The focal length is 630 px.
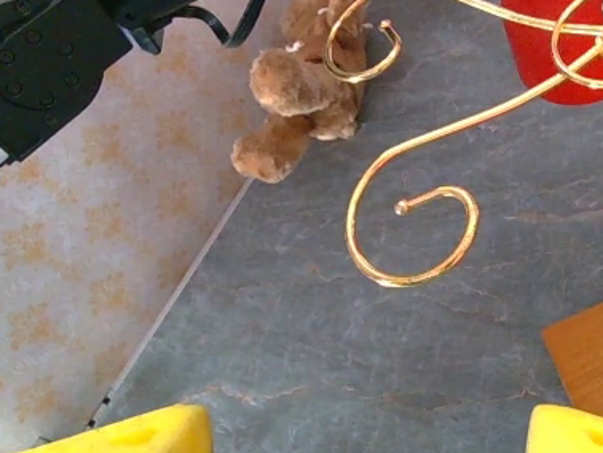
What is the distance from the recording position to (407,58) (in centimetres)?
78.2

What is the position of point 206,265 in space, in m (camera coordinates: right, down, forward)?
(-0.115, 0.048, 0.790)

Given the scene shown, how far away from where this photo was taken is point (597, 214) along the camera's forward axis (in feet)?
1.729

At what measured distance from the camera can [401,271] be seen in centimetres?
61.6

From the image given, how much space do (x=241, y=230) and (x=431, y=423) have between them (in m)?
0.359

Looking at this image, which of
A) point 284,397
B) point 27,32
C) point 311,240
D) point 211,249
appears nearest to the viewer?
point 27,32

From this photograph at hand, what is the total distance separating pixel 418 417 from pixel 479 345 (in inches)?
3.15

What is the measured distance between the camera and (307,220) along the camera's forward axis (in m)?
0.729

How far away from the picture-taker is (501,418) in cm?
48.8

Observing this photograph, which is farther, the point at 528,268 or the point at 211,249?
the point at 211,249

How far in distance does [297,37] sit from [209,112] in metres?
0.160

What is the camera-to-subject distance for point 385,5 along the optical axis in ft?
2.850

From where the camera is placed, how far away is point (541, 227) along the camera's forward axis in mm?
553

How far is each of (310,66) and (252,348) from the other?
0.304 meters

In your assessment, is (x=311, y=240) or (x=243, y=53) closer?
(x=311, y=240)

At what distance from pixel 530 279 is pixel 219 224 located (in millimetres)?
439

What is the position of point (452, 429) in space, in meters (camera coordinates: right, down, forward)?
(0.124, 0.166, 0.506)

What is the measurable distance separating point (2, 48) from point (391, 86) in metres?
0.563

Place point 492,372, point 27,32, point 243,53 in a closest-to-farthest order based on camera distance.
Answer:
1. point 27,32
2. point 492,372
3. point 243,53

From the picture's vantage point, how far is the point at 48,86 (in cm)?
28.3

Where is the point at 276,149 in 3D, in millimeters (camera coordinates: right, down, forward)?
(-26, -86, 697)

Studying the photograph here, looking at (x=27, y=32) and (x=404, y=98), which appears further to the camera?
(x=404, y=98)

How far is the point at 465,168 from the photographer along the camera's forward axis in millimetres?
638
